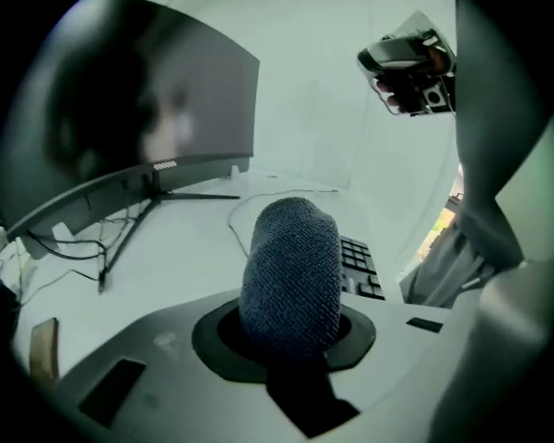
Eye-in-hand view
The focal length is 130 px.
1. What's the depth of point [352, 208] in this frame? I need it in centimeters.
approximately 38.2 centimeters
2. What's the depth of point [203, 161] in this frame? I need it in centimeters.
approximately 27.3 centimeters
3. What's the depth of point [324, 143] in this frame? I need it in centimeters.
approximately 59.8 centimeters
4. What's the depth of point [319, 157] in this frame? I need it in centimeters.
approximately 63.7 centimeters
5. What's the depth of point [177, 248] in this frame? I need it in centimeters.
approximately 16.9 centimeters
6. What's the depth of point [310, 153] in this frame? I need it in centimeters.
approximately 64.7 centimeters
